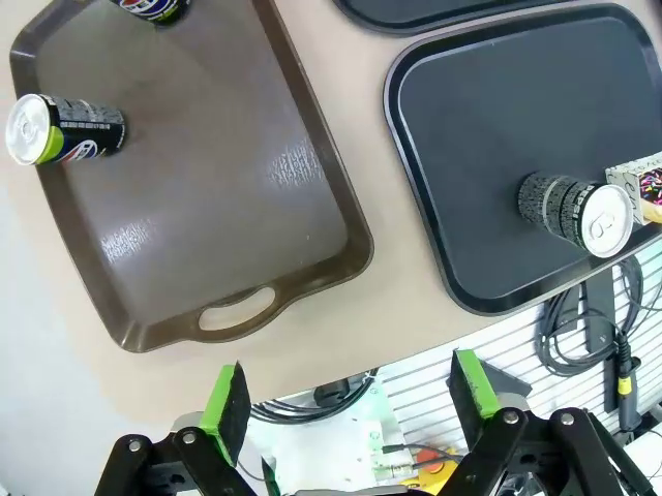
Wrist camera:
- What's the straight distance from the surface at column 202, row 433 over to the surface at column 547, row 186? Tell me briefly.
- Somewhere around 29.1 centimetres.
- Who is nearer to the camera, the surface at column 547, row 186 or the surface at column 378, row 464? Answer in a sentence.
- That's the surface at column 547, row 186.
- Of the surface at column 202, row 433 and the surface at column 349, row 168, which is a longer way from the camera? Answer in a sentence.
- The farther one is the surface at column 349, row 168.
- What's the depth of the surface at column 609, row 62 in this frame? Answer in a sentence.
- That's 27.6 centimetres.
- What is the depth value of the surface at column 118, row 239? Tell me briefly.
- 33.7 centimetres from the camera.
- How far does the camera sit from the surface at column 266, row 214? Tell me briefly.
- About 32.7 centimetres from the camera.
- How far is the surface at column 378, row 464 away from the surface at column 118, row 239? Tell me briefly.
- Just about 47.1 centimetres.
- Distance between the surface at column 349, row 168 and the surface at column 266, row 214 please
Answer in a sentence.
- My estimate is 8.3 centimetres.
